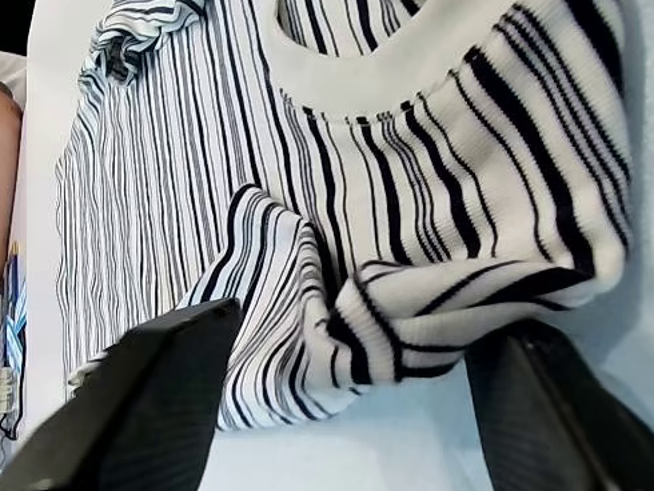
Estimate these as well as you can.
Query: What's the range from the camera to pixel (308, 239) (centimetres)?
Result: 11.8 cm.
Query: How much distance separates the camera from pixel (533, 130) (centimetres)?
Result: 7.7 cm.
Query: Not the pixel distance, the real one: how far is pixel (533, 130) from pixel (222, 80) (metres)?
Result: 0.153 m.
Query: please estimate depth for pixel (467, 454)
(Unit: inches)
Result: 3.3 in.
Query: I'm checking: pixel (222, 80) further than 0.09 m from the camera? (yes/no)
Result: Yes.
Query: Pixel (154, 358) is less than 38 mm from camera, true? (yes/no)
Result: No.
